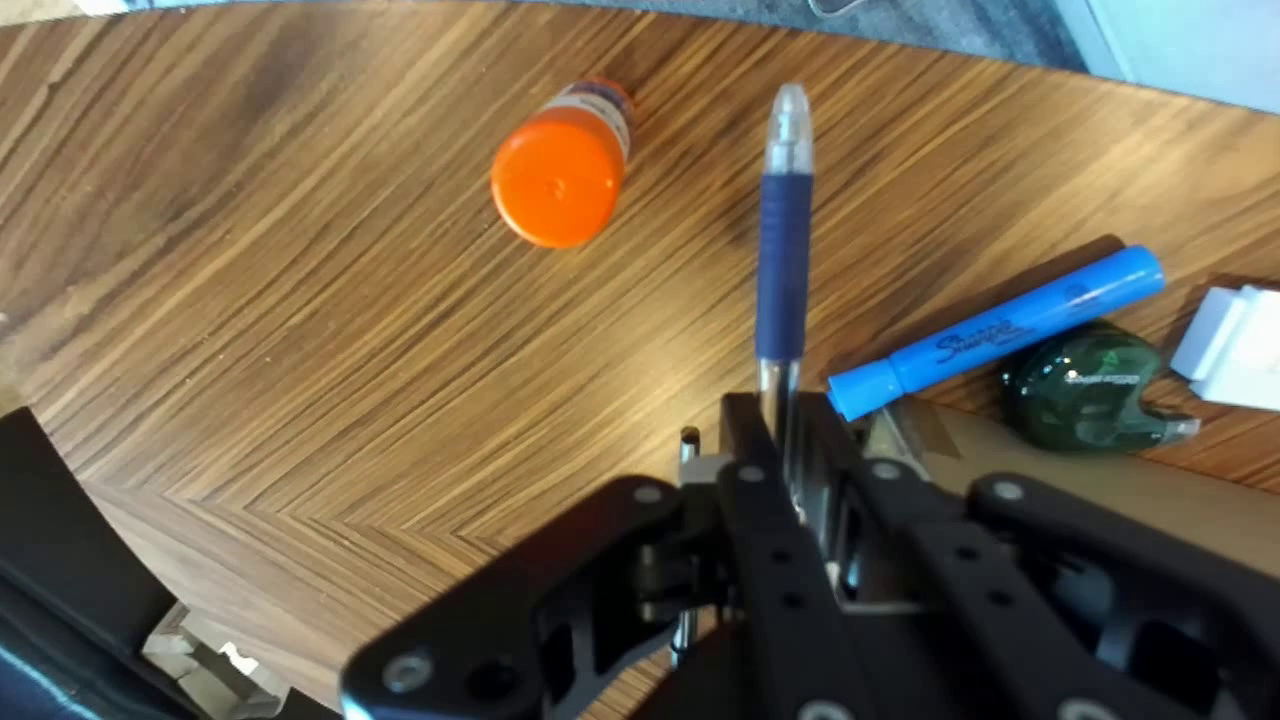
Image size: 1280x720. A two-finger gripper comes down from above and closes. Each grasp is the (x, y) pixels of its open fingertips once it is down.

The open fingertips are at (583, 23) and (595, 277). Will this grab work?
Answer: Yes

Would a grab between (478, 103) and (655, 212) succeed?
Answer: Yes

